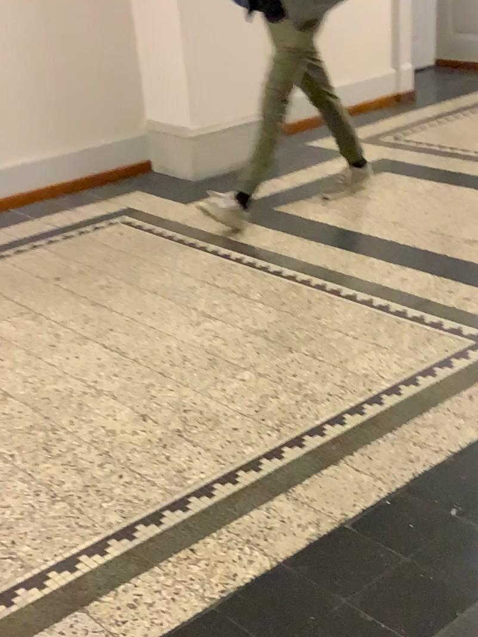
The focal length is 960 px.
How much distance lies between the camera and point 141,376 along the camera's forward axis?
3112 millimetres

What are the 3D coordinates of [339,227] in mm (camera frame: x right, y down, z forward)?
(446, -401, 4269)

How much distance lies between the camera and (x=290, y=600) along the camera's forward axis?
2.00m

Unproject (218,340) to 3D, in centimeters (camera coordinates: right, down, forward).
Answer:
(-7, 7, 332)

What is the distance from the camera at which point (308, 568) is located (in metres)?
2.10

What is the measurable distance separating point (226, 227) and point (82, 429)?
181cm

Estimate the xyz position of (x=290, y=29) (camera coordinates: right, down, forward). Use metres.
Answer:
(0.23, -1.29, 4.39)

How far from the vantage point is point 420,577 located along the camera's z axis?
2.04 m

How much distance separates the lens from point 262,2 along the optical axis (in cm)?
443

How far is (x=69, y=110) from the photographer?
5.08 metres

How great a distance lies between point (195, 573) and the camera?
83.4 inches

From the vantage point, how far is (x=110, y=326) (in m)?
3.51

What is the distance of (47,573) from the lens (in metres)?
2.17

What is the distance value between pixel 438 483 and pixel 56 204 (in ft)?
10.2
